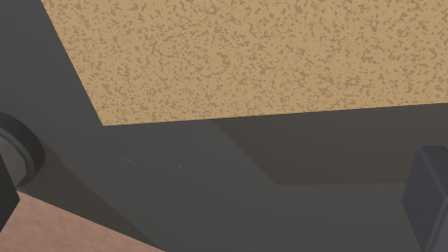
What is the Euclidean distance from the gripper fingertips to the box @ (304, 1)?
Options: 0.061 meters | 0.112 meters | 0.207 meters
0.112 meters
